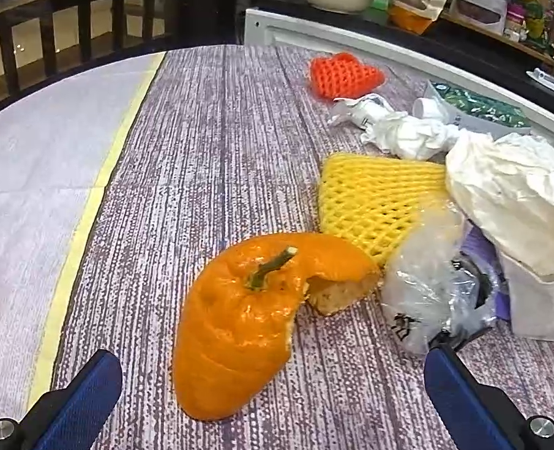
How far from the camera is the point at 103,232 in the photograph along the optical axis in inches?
8.65

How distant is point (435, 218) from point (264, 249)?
0.280ft

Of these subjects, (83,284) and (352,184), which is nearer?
(83,284)

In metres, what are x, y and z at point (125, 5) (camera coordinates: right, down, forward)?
(-0.534, -0.788, 1.094)

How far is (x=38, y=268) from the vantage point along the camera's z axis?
7.60 inches

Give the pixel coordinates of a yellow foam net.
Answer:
[376, 199]

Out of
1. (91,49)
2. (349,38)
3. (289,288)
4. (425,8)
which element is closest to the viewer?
(289,288)

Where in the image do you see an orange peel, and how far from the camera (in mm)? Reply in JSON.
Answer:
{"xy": [239, 322], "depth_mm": 127}

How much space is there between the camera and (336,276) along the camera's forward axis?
0.14 meters

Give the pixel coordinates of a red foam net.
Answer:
(345, 75)

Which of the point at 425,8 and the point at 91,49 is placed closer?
the point at 425,8

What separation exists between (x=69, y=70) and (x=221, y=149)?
1.08m

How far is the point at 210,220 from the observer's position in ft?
0.78

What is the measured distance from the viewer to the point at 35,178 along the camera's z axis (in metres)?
0.26

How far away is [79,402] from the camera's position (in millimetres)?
80

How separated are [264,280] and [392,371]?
89 millimetres

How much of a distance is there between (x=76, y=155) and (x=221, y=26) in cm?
117.6

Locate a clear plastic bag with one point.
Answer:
(425,285)

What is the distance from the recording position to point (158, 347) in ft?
0.55

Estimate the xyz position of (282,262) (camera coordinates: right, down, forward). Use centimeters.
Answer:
(0.2, 1.3, 13.4)

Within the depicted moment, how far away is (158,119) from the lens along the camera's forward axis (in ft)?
1.10
